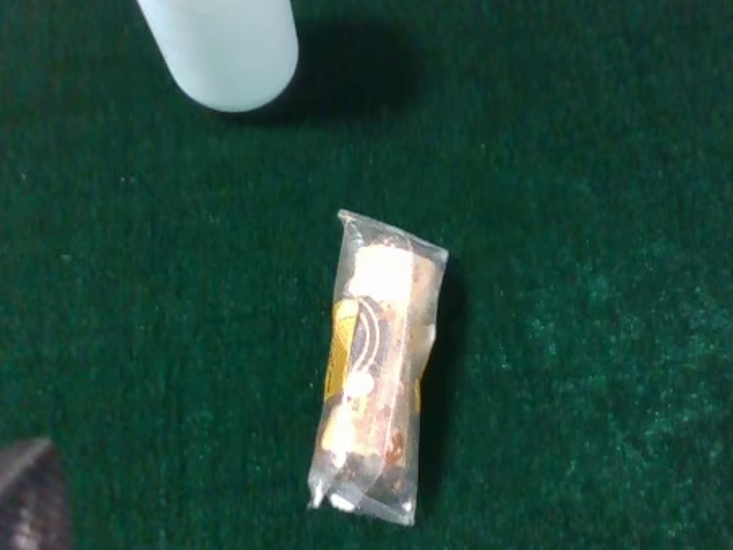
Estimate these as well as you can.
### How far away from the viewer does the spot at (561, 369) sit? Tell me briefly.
0.452 metres, roughly.

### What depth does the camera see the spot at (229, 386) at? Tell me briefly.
Roughly 0.458 metres from the viewpoint.

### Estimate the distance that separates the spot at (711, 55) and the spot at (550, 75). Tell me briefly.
Approximately 0.087 metres.

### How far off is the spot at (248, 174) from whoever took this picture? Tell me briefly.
Roughly 0.505 metres from the viewpoint.

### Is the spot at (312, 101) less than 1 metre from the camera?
Yes.

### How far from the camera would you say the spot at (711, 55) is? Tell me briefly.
Maybe 0.521 metres.

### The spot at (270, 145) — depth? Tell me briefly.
Somewhere near 0.511 metres.

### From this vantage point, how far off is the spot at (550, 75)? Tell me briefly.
Maybe 0.520 metres.

